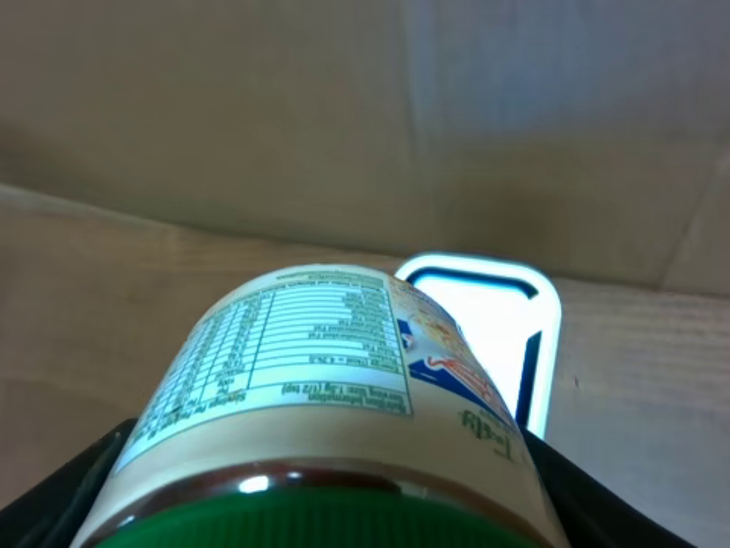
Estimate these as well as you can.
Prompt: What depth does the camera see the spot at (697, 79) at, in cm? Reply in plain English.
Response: The spot at (697, 79) sits 20.9 cm from the camera.

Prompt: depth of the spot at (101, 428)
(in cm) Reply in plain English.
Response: From the lens, the spot at (101, 428) is about 36.4 cm away.

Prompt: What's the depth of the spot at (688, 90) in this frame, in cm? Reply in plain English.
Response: Along the camera's viewing axis, the spot at (688, 90) is 21.4 cm out.

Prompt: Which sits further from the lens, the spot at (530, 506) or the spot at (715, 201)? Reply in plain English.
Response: Between the spot at (715, 201) and the spot at (530, 506), the object deeper in the scene is the spot at (715, 201).

